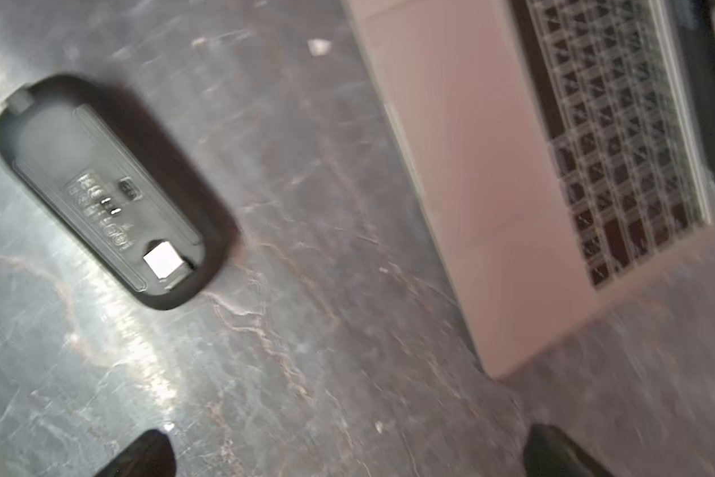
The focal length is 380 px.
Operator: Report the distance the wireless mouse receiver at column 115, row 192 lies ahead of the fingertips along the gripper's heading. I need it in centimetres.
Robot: The approach-axis offset between the TCP and the wireless mouse receiver at column 115, row 192 is 9.9 cm.
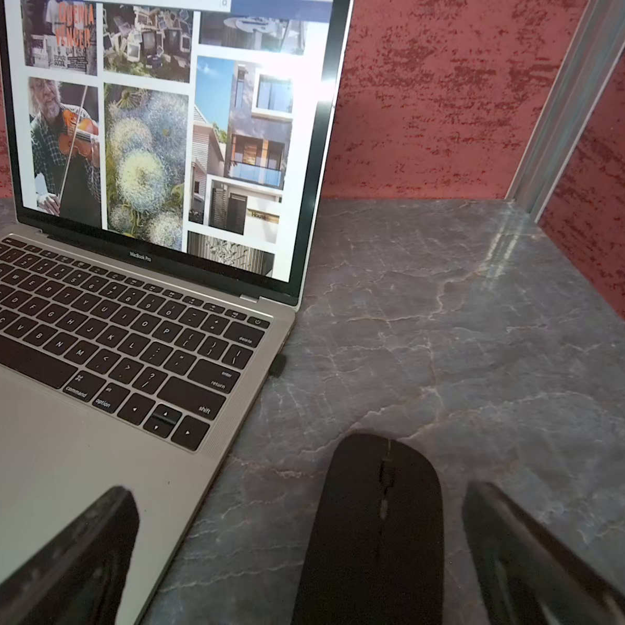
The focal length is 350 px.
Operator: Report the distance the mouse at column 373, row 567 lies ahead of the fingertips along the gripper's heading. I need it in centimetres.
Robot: The approach-axis offset between the TCP and the mouse at column 373, row 567 is 2.6 cm.
